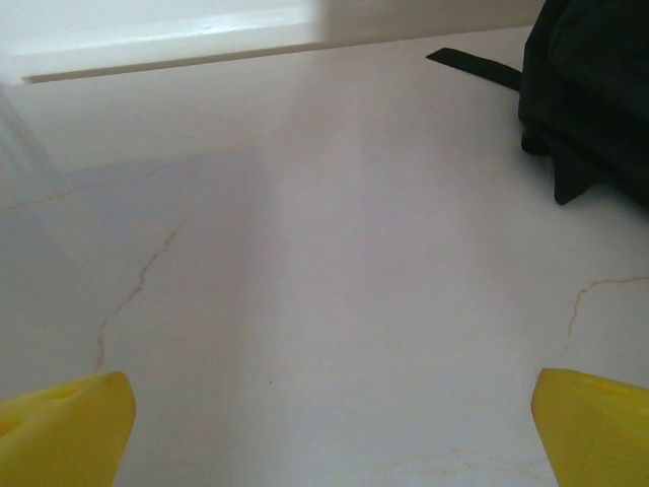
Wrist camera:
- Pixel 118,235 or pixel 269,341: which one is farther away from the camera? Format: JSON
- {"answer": "pixel 118,235"}
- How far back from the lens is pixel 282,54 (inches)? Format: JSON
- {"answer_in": 15.1}
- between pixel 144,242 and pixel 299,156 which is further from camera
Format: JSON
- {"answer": "pixel 299,156"}
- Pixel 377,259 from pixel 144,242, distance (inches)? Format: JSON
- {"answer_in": 5.1}
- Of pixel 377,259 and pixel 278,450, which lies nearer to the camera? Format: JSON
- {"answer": "pixel 278,450"}
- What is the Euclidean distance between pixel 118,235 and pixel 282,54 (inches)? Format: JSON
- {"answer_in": 9.8}
